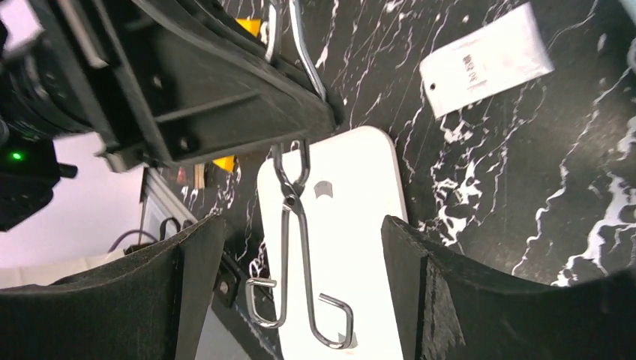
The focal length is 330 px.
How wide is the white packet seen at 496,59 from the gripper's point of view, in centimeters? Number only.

5.8

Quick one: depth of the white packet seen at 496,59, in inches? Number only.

10.6

